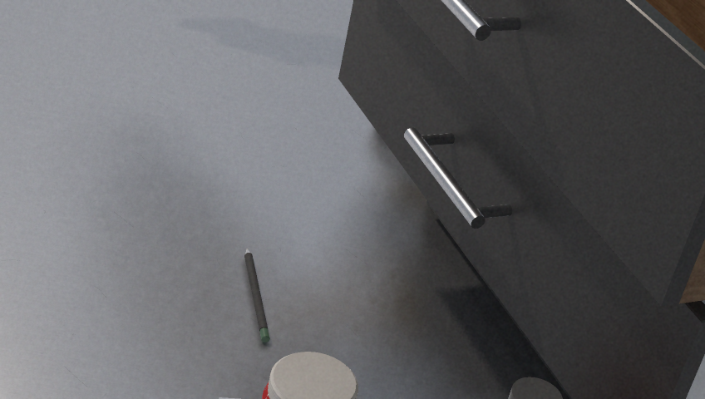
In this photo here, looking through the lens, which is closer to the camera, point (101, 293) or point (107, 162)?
point (101, 293)

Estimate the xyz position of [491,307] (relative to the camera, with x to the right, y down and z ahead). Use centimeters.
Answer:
(12.6, 9.8, 120.9)

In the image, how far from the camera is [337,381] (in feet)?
2.935

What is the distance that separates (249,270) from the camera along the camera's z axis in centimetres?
118.0

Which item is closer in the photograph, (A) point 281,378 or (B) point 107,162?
(A) point 281,378

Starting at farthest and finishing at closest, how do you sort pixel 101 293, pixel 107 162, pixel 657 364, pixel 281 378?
pixel 107 162 → pixel 101 293 → pixel 281 378 → pixel 657 364

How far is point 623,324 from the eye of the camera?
81.4 centimetres

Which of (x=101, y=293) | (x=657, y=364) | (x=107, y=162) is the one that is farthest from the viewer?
(x=107, y=162)

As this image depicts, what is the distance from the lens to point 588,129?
77.1 cm

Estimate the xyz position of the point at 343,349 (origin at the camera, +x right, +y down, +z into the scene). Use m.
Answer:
(-0.007, 0.126, 1.124)

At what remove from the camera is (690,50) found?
68.7cm

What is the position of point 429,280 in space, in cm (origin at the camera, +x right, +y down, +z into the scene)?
(7.1, 7.4, 122.6)

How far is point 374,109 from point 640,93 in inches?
16.25

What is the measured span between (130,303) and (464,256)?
0.328m

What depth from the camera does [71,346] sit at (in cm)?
106.9

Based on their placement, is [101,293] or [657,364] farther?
[101,293]

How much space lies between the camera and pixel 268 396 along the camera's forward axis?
0.895 metres

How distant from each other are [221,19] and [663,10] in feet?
2.218

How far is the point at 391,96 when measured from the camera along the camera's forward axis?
3.543ft

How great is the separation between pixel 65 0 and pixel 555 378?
2.513 ft

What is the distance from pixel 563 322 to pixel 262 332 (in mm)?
321

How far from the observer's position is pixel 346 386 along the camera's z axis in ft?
2.926
